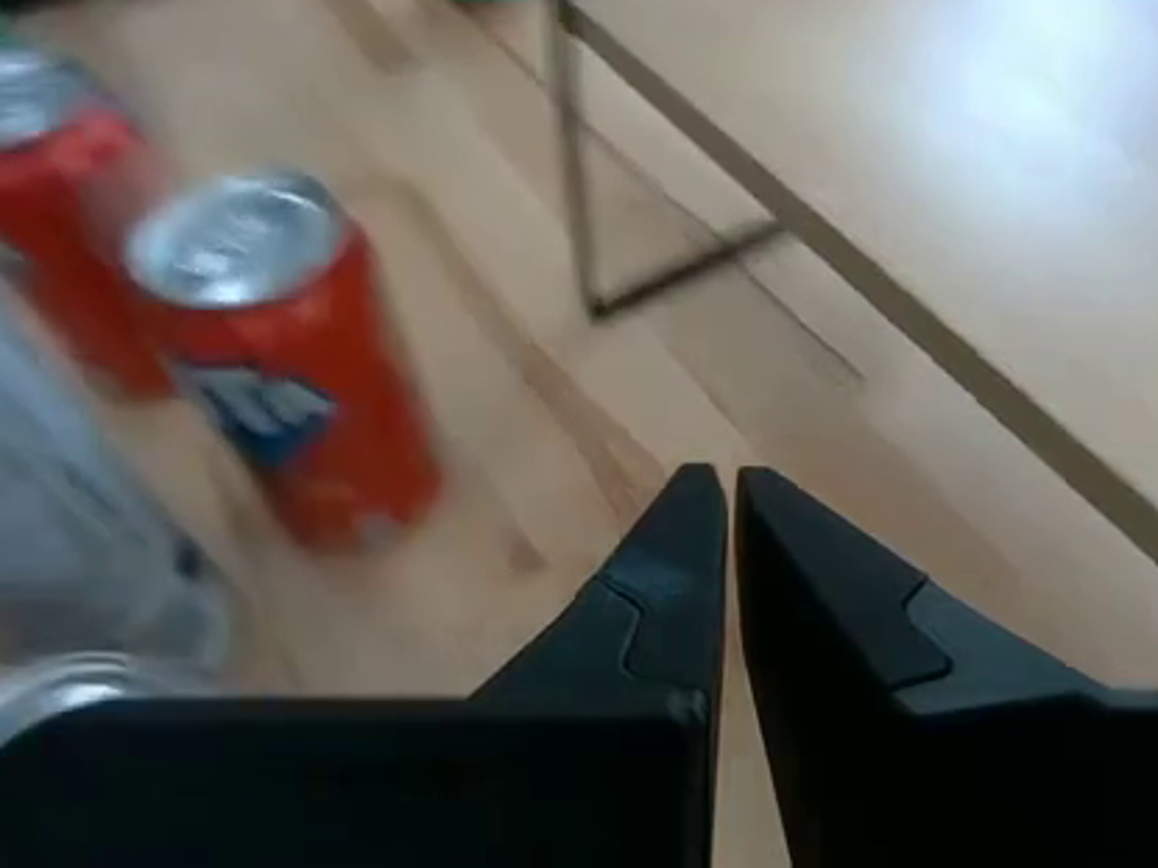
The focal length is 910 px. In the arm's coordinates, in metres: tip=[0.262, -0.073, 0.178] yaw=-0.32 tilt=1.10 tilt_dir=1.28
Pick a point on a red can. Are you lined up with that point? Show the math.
Red can: pixel (34, 152)
Where the gripper would land if lowered straight down: (741, 669)
Error right in the picture ≈ -0.209 m
Error up in the picture ≈ 0.177 m
Picture right, in the arm's axes = (cos(yaw), sin(yaw)) = (cos(-0.32), sin(-0.32)) = (0.949, -0.315)
Picture up, in the arm's axes = (-sin(yaw), cos(yaw)) = (0.315, 0.949)
Move = error right × picture right + error up × picture up = -0.209 × (0.949, -0.315) + 0.177 × (0.315, 0.949) = (-0.143, 0.234) m
Target = tip + move = (0.262, -0.073) + (-0.143, 0.234) = (0.119, 0.161) m
Length of the move = √((-0.143)² + 0.234²) = 0.274 m
Lined up (within 0.02 m)? 0.274 ≥ 0.02, so no
